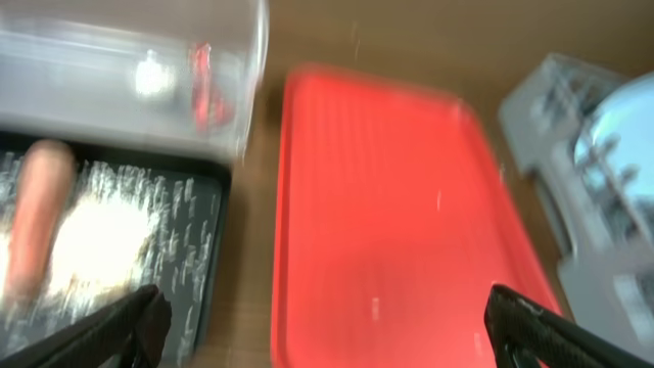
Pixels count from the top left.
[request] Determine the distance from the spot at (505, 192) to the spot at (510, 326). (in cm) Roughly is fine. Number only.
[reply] 40
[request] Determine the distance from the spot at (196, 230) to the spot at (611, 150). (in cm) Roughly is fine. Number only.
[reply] 57
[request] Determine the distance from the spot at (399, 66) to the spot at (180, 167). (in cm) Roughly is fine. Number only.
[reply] 40
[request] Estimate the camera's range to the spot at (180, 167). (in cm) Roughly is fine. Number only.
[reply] 33
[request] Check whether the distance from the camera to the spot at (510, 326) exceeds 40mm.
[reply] Yep.
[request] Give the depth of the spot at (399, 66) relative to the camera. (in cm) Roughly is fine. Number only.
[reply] 56
